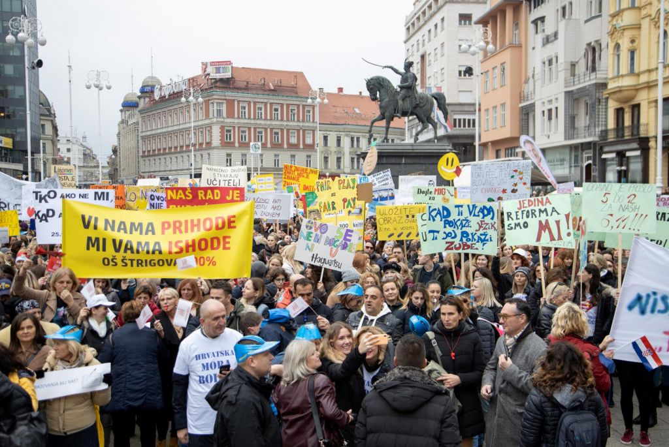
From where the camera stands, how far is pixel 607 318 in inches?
301

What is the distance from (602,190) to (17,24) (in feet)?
98.4

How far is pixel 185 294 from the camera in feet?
23.8

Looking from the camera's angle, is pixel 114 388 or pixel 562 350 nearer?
pixel 562 350

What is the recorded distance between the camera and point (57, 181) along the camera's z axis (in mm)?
17297

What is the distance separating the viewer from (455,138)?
220ft

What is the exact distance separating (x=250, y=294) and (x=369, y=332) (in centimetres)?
262

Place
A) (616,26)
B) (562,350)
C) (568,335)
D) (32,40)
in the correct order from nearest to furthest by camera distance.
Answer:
1. (562,350)
2. (568,335)
3. (32,40)
4. (616,26)

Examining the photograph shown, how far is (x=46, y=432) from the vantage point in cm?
444

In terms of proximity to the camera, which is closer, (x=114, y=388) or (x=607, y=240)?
(x=114, y=388)

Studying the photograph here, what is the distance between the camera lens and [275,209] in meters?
15.1

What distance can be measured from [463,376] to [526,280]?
3643 millimetres

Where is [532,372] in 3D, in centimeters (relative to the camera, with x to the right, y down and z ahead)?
(152, 115, 536)

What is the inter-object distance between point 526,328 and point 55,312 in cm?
509

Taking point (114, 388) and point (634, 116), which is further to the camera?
point (634, 116)

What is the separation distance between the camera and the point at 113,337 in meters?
6.17

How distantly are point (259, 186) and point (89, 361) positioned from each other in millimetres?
15775

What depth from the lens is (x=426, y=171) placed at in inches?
1153

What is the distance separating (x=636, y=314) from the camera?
5770 mm

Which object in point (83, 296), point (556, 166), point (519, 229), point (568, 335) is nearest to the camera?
point (568, 335)

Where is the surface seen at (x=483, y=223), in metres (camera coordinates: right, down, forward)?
(2.13, 0.00, 9.95)

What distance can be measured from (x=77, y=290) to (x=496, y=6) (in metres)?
51.0

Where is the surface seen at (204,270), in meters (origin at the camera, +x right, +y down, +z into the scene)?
(-1.25, 0.45, 6.72)
